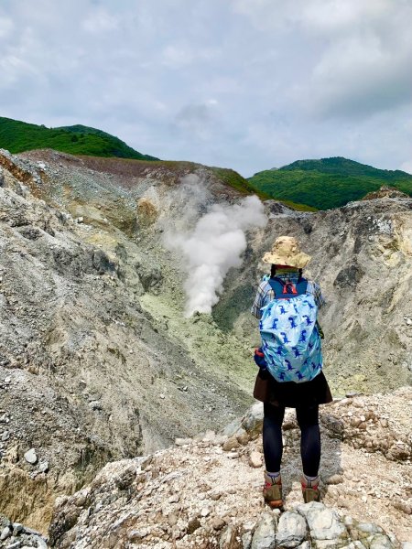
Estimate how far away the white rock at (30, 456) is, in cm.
855.5
